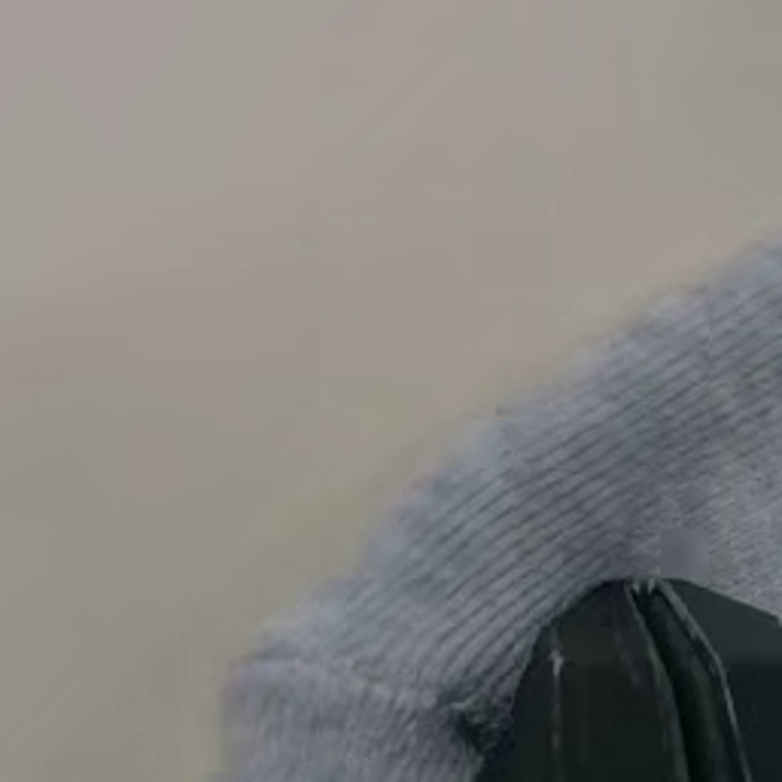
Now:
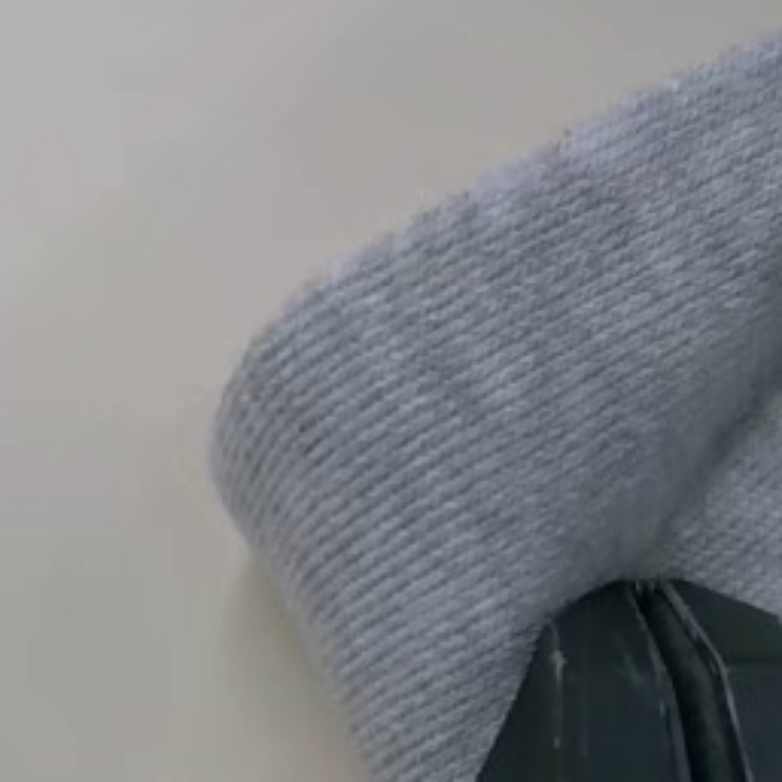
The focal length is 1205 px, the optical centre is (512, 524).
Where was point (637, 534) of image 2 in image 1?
moved
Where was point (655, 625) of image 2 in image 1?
on the gripper
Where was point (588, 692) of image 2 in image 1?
on the gripper
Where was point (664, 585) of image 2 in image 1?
on the gripper
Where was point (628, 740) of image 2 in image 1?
on the gripper
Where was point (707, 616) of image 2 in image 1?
on the gripper
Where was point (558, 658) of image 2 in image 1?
on the gripper
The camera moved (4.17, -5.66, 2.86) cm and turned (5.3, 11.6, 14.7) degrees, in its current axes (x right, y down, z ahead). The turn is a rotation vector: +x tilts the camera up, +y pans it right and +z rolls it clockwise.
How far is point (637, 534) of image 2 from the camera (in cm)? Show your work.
Match in image 1: it moved, so can't triangulate
Depth by eye ~ 9.3 cm
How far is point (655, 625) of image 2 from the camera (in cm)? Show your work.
Match in image 1: it moves with the camera, so can't triangulate
Depth by eye ~ 8.1 cm
